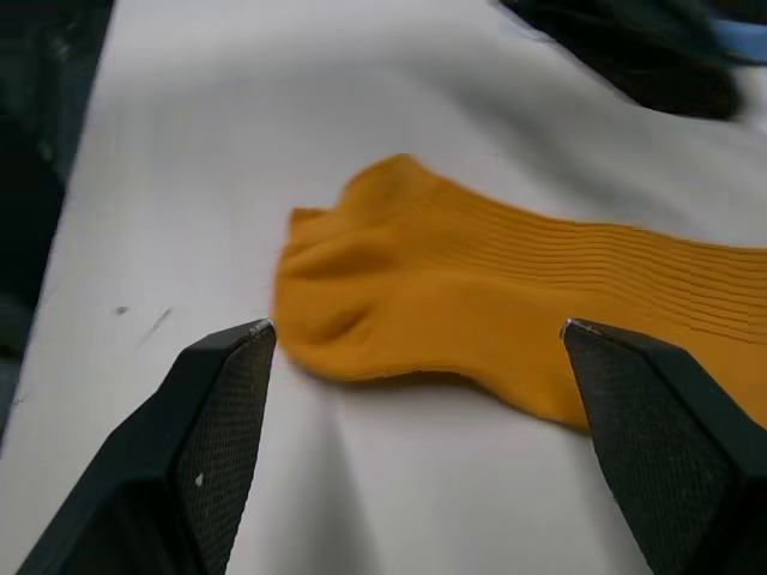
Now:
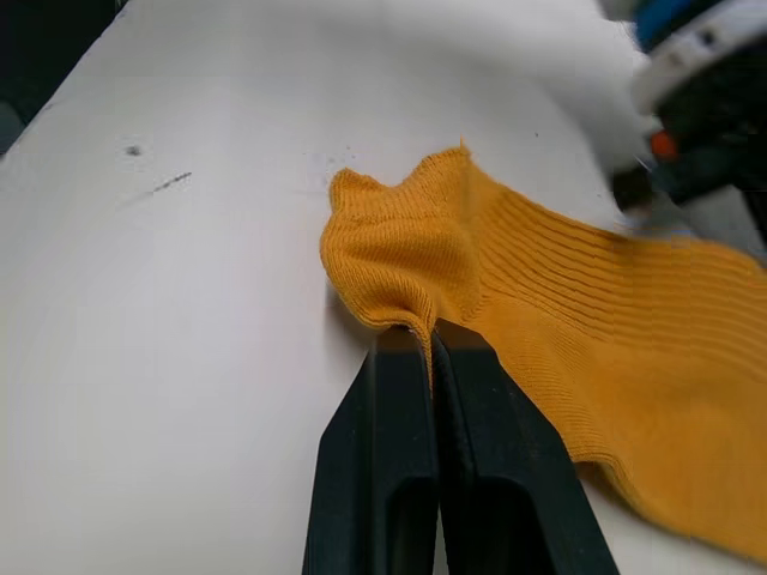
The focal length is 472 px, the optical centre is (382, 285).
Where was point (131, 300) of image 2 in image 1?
hidden
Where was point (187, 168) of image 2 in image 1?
[167, 305]
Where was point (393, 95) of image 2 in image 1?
[305, 175]
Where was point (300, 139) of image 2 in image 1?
[244, 245]
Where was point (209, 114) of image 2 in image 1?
[167, 255]
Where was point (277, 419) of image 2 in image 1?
[301, 470]
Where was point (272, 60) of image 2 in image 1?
[201, 188]
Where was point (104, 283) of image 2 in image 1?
hidden
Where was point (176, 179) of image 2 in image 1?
[162, 317]
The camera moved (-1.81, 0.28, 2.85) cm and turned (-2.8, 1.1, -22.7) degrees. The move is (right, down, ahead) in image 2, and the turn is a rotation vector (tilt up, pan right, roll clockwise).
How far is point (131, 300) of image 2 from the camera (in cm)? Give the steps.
In image 1: hidden, so can't triangulate
Depth by eye ≈ 10.7 cm
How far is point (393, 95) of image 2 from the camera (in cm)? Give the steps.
In image 1: (305, 175)
Lens distortion: small
Without the rotation = (305, 175) rotated by (2.8, -1.1, 22.7) degrees = (349, 127)
Shift in x = 349 - 393 = -44 px
Pixels from centre = 349 - 382 = -33 px
Depth = (focal length × move right - pixels from centre × move ahead) / shift = (472 × (-1.81) - (-33) × 2.85) / (-44) = (-854.32 - (-94.05)) / (-44) = -760.27 / (-44) = 17.3 cm
